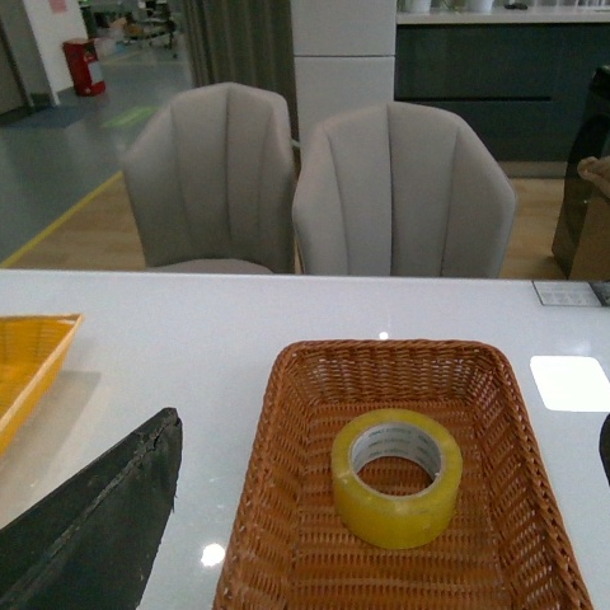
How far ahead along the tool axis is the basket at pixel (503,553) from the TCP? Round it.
18 centimeters
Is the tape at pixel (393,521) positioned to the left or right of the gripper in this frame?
right
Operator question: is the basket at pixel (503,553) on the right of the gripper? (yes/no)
yes
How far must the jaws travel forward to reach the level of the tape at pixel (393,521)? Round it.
18 centimeters
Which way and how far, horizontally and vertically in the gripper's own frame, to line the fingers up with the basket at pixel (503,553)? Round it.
12 centimeters right, then 31 centimeters down
